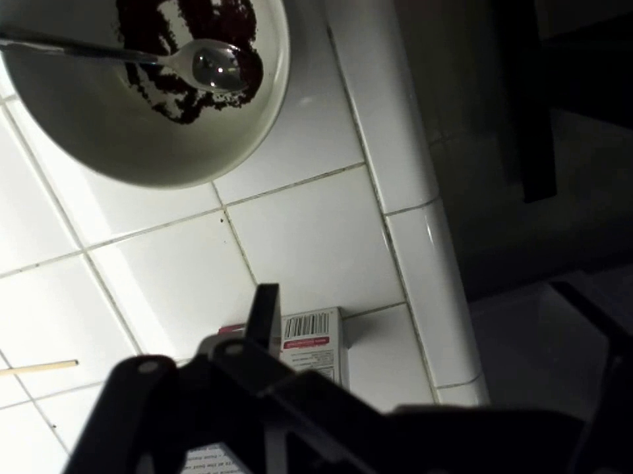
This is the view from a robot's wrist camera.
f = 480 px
- Which is closer to the camera if you compare the box at (310, 342) and the bowl at (184, 165)?
(A) the box
(B) the bowl
- B
- Which is closer to the camera if you compare the spot at pixel (266, 228) and the spot at pixel (542, 229)?
(A) the spot at pixel (542, 229)
(B) the spot at pixel (266, 228)
- B
- Which is closer to the camera if you compare the spot at pixel (308, 48) and the spot at pixel (271, 117)?
(A) the spot at pixel (271, 117)
(B) the spot at pixel (308, 48)
- A
- In this image, is the spot at pixel (359, 263) over 80 centimeters away from the camera?
(A) Yes
(B) No
- B
- From the camera, how far is the spot at pixel (142, 244)?
(A) 53.2 centimeters
(B) 23.2 centimeters
(C) 35.1 centimeters
- C
- Find the distance between the spot at pixel (392, 206) and the camera.
(A) 16.7 centimeters
(B) 33.1 centimeters
(C) 130.9 centimeters
(D) 65.8 centimeters
- B
- How far is it from the spot at pixel (392, 206) over to the box at (310, 342)?
(A) 5.8 centimeters
(B) 10.9 centimeters
(C) 3.1 centimeters
- B
